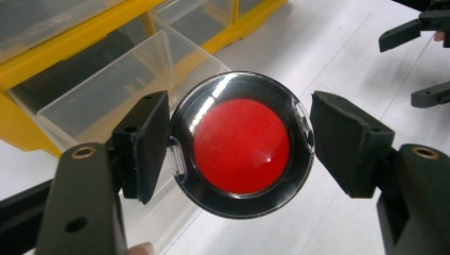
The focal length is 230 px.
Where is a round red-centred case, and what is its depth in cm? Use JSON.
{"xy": [241, 145], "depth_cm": 8.8}
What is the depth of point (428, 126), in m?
0.28
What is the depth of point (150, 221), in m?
0.22
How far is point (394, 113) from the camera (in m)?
0.29
